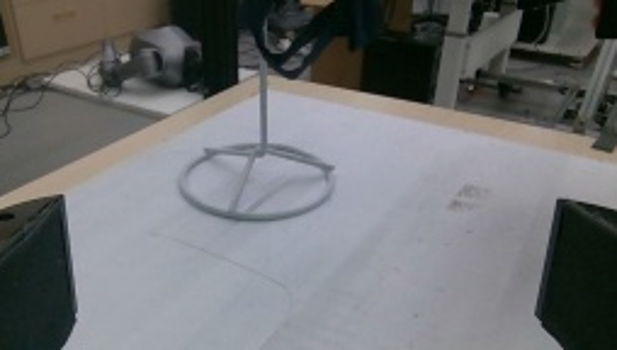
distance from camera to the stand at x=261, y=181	47.2 centimeters
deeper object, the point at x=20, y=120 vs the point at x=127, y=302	The point at x=20, y=120
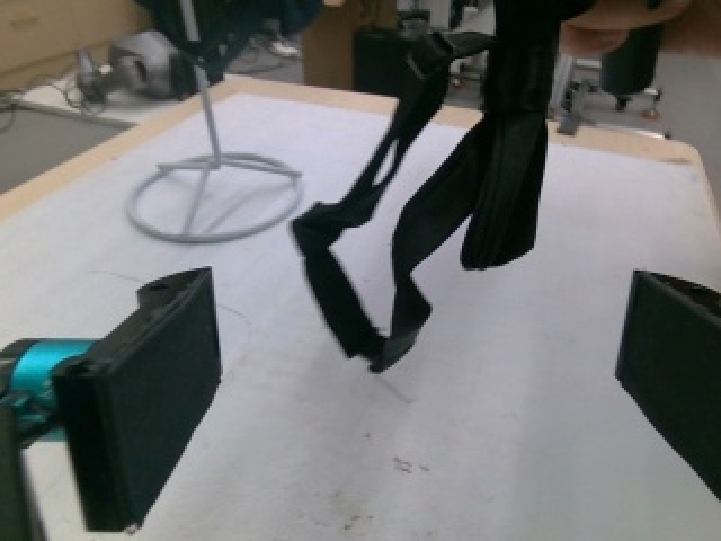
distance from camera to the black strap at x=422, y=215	13.9 centimeters
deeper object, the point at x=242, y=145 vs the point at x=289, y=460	The point at x=242, y=145
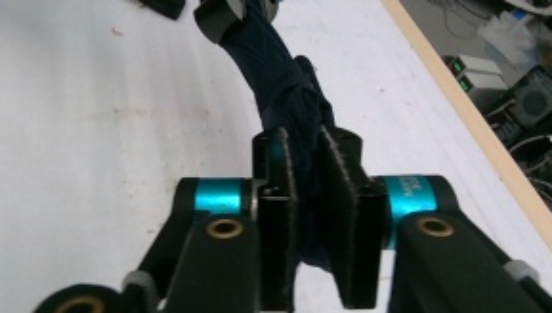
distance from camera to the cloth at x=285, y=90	11.7 centimeters
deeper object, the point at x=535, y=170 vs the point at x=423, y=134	The point at x=535, y=170
